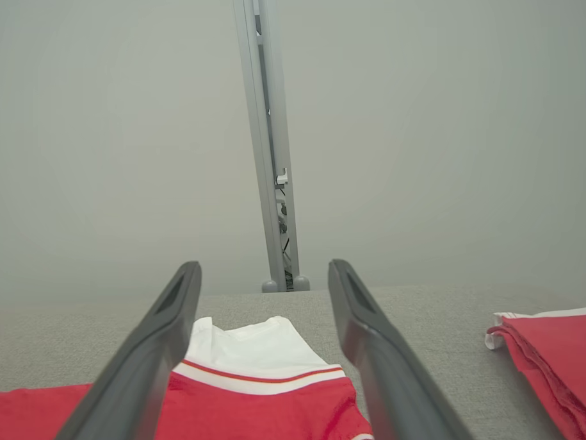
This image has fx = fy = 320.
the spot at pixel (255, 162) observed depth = 25.7 inches.
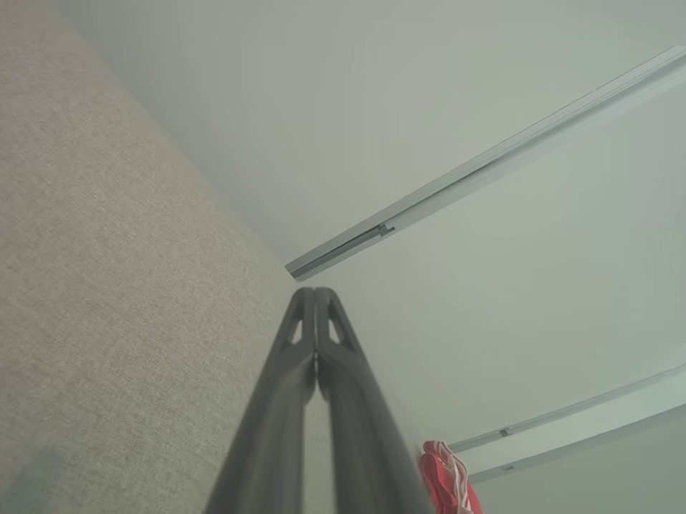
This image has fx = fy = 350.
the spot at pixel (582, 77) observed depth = 20.5 inches.
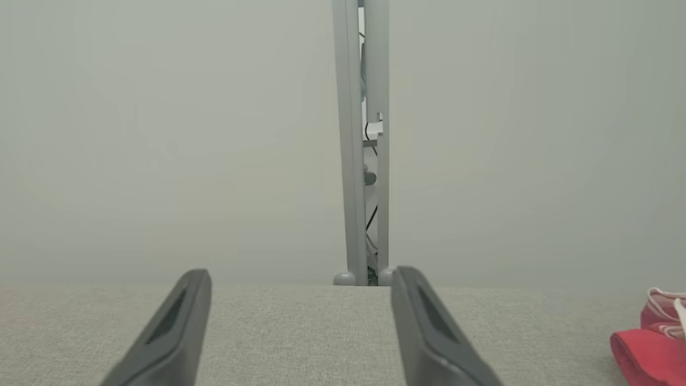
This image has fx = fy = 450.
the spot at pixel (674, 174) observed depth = 25.8 inches.
